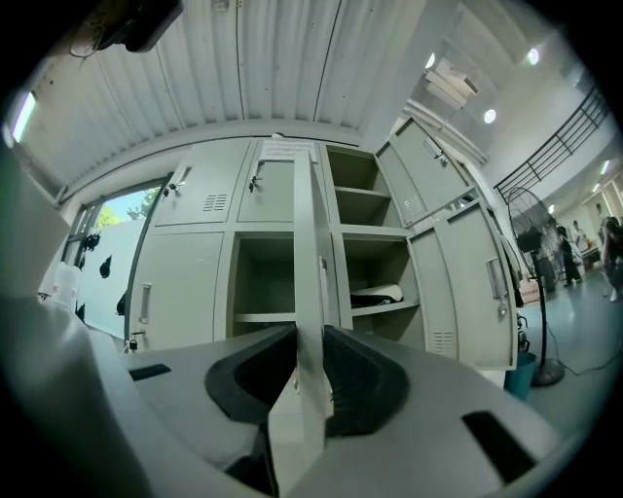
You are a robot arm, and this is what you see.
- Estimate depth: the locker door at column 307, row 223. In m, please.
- About 0.126 m.
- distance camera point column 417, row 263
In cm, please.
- About 41.8 cm.
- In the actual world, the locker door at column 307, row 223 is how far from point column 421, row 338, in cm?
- About 56.7 cm.
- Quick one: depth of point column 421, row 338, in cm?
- About 39.1 cm.
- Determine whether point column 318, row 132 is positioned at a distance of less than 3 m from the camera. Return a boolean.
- True
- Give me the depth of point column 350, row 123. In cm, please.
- About 129.1 cm.
